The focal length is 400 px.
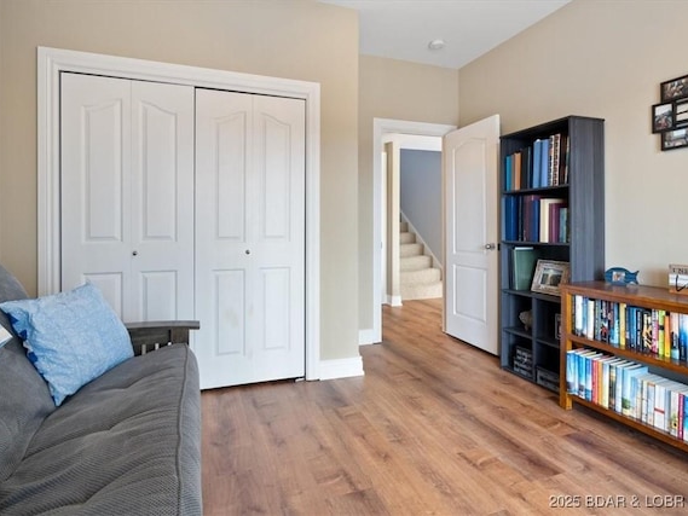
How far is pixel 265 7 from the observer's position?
2.52 m

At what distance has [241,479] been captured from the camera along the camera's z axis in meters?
1.62

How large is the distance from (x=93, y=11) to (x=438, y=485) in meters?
2.94

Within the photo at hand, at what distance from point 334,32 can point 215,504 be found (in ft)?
9.15

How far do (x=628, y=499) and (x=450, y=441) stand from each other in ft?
2.26

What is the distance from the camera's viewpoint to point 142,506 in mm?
722

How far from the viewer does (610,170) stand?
99.3 inches

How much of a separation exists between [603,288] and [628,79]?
129 centimetres

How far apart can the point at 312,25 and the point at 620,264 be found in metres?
2.49

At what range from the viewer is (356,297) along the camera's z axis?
283 cm

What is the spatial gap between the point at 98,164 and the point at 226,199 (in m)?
0.73

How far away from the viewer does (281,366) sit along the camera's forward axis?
8.75 ft

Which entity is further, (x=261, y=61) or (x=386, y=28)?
(x=386, y=28)

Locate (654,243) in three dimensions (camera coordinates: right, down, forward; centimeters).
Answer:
(176, -8, 229)

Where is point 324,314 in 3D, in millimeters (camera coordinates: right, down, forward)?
(-137, 395, 2749)

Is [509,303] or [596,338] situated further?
[509,303]

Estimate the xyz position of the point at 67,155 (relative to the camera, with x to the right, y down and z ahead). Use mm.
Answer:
(-1536, -569, 2158)

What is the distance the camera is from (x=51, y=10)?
6.90 ft

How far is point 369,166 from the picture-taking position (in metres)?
3.59

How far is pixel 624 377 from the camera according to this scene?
6.64ft

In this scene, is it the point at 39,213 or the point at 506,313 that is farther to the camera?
the point at 506,313

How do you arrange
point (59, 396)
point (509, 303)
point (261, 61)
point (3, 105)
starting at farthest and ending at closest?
point (509, 303)
point (261, 61)
point (3, 105)
point (59, 396)

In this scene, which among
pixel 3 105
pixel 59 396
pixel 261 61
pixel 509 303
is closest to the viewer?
pixel 59 396
